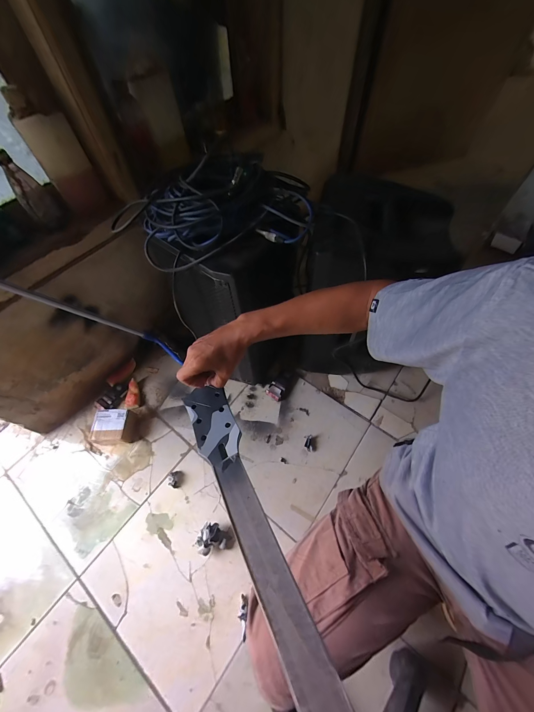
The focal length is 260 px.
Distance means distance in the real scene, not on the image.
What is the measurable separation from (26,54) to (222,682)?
1308 millimetres

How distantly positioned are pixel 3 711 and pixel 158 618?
13.08 inches

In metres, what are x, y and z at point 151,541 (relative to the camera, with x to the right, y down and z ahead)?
(-0.304, 0.491, 0.696)

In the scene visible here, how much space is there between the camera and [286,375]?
3.026ft

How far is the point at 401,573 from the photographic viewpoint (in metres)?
0.404

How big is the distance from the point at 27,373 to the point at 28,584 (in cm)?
53.1

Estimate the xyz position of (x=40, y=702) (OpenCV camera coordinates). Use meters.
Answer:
(-0.480, 0.737, 0.560)

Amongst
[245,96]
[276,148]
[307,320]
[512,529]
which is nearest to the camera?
[512,529]

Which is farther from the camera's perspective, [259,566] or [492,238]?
[492,238]

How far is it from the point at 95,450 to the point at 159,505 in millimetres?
275

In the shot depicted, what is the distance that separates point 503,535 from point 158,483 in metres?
0.778

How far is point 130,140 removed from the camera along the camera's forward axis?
0.654 meters

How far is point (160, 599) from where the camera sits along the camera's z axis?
2.092 feet

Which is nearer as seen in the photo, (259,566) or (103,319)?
(259,566)

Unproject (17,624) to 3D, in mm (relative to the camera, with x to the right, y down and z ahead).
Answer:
(-590, 635, 622)

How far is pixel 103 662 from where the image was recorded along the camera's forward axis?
583 millimetres

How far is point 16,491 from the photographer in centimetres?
76.7

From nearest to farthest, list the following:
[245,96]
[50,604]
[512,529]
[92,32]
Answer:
[512,529] → [92,32] → [50,604] → [245,96]

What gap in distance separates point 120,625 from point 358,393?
2.839ft

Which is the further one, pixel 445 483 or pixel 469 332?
pixel 445 483

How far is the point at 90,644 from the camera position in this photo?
0.600m

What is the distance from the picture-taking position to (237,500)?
355 millimetres

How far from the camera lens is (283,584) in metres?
0.306
